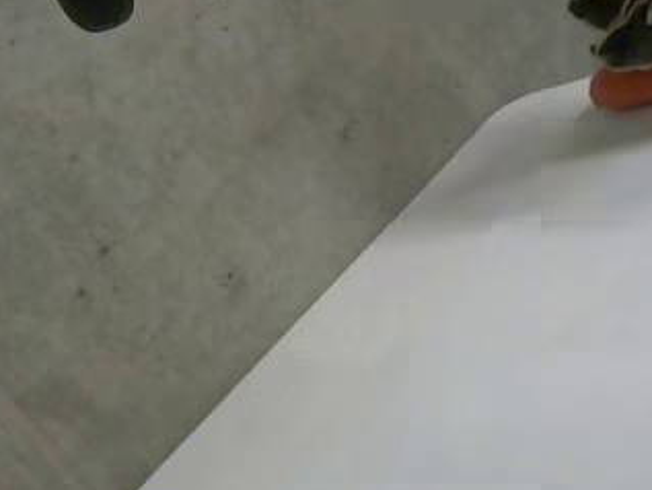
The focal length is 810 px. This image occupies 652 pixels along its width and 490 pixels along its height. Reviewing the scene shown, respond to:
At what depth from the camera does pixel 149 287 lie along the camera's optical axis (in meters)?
0.710

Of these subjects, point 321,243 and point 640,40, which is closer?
point 640,40

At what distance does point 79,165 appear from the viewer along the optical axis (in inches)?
26.90

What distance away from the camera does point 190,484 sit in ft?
2.076

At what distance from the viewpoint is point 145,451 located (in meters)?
0.695

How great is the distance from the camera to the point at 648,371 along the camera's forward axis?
1.364ft

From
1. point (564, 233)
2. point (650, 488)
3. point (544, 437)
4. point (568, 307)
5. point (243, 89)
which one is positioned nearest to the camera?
point (650, 488)

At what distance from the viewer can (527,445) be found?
42.8cm

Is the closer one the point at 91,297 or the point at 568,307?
the point at 568,307

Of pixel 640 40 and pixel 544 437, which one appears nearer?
pixel 544 437

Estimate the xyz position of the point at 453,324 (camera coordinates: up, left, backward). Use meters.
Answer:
(-0.057, -0.094, -0.588)

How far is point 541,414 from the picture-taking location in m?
0.441

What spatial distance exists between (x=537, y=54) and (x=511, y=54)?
0.192ft

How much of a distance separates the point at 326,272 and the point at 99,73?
285 mm

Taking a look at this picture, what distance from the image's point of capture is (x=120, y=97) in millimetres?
709

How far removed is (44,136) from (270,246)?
225mm

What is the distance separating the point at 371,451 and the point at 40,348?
290mm

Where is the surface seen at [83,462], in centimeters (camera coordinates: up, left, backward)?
(-16.9, 18.8, -66.6)

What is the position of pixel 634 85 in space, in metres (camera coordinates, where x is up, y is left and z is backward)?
(0.142, -0.275, -0.690)

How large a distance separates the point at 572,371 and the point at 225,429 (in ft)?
1.057

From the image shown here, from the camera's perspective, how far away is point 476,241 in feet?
2.256

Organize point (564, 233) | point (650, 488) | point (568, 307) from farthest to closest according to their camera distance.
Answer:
point (564, 233), point (568, 307), point (650, 488)

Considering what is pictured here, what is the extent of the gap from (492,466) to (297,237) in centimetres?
41.0
